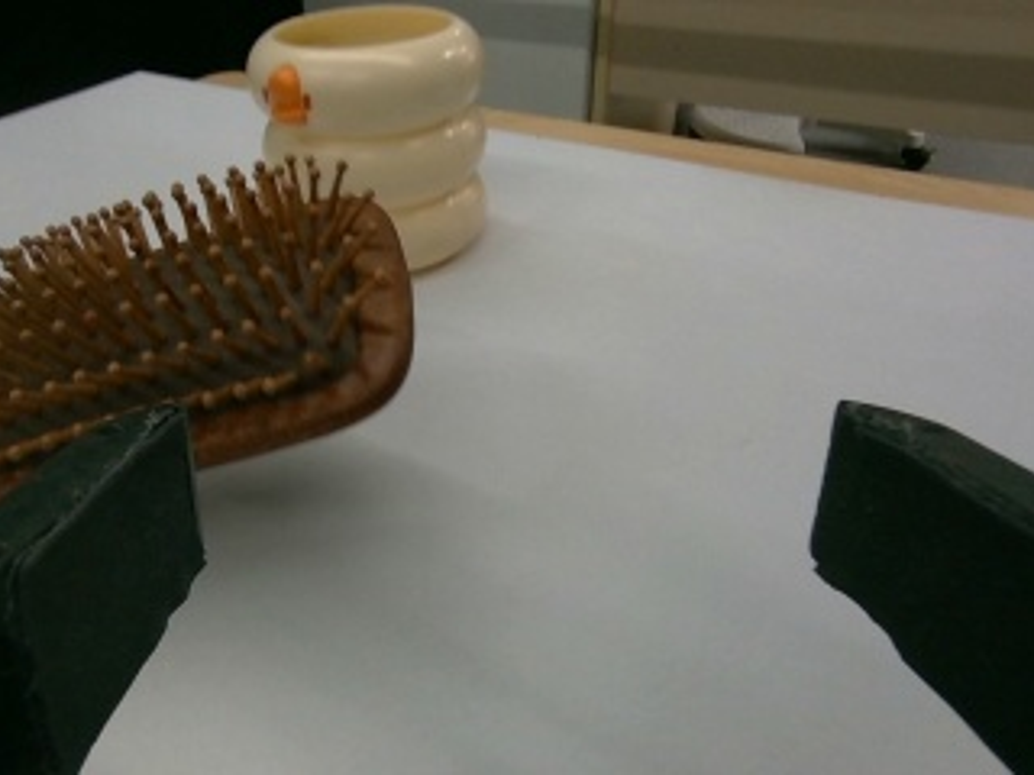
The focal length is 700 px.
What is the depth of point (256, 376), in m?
0.167
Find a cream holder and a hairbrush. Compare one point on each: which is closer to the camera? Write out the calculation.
Cream holder: at (366, 72), depth ≈ 26.8 cm
Hairbrush: at (234, 314), depth ≈ 17.3 cm
Depths: 17.3 < 26.8
Closer: hairbrush
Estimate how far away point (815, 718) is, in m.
0.163
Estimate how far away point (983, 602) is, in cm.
7.2
